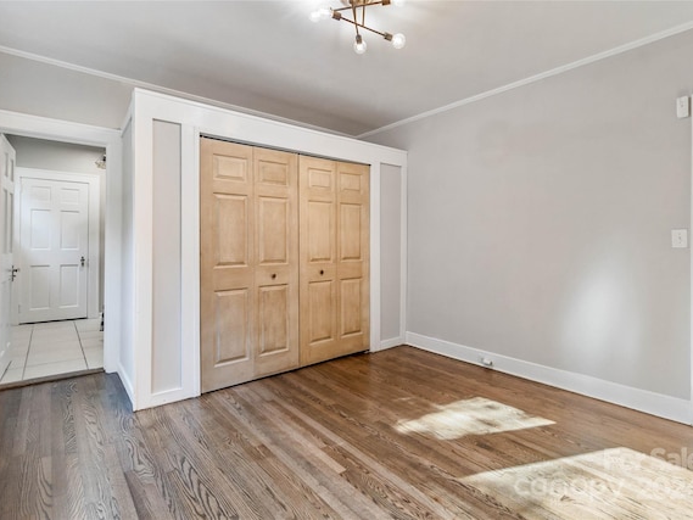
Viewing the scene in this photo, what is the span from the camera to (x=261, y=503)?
1.66 m

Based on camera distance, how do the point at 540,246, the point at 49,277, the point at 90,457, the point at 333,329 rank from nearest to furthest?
the point at 90,457
the point at 540,246
the point at 333,329
the point at 49,277

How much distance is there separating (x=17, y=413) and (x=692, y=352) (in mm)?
4550

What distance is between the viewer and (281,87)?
3.38 m

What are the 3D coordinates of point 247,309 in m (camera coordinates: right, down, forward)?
(-0.85, 0.43, 3.14)

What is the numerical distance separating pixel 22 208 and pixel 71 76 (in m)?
3.24

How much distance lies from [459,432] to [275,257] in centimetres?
202

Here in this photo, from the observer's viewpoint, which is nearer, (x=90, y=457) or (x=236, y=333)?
(x=90, y=457)

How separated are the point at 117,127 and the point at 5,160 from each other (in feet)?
3.04

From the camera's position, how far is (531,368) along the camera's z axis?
3249 millimetres

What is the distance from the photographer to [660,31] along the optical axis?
2500 millimetres

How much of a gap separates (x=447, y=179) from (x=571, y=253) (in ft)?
4.68

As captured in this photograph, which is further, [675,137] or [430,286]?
[430,286]

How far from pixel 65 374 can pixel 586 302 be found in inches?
175

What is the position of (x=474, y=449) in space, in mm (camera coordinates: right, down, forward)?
(736, 1097, 2128)

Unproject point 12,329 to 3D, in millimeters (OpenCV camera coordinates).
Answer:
(-4445, 924, 4787)

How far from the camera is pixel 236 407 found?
266 centimetres

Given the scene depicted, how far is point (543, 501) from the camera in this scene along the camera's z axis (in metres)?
1.70

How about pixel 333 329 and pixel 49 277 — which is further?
pixel 49 277

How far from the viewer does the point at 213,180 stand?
292 centimetres

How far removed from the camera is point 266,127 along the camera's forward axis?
316cm

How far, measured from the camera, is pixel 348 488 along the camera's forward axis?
1.77 m

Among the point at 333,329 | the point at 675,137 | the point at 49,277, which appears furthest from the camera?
the point at 49,277
